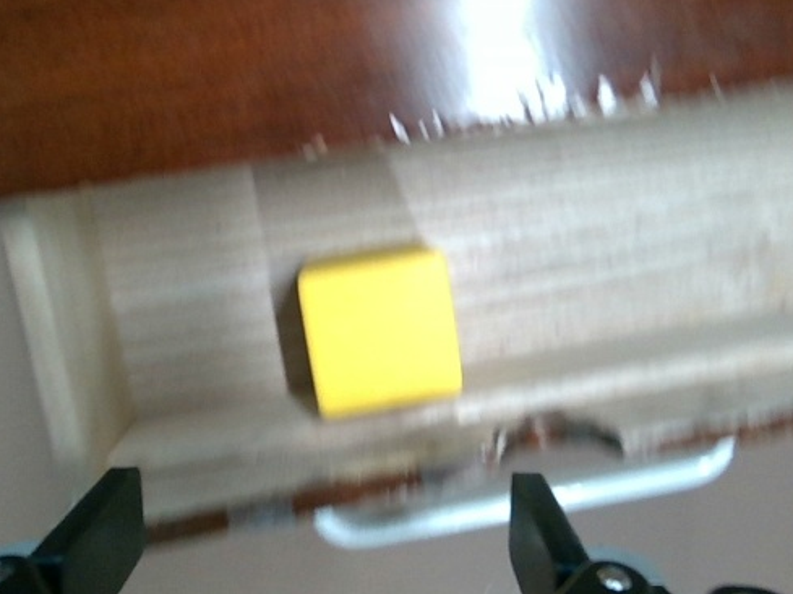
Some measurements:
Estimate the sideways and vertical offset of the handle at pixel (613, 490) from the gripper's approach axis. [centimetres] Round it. 11 centimetres to the right and 4 centimetres down
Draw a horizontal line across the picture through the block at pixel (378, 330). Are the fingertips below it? yes
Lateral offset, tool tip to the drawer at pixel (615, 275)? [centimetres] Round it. 11 centimetres to the right
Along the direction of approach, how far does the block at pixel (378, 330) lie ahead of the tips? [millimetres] 52 millimetres
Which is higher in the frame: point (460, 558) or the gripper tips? the gripper tips
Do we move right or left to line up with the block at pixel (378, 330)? right
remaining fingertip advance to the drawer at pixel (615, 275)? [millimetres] 106 millimetres
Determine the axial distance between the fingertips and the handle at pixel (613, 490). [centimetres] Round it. 8 centimetres
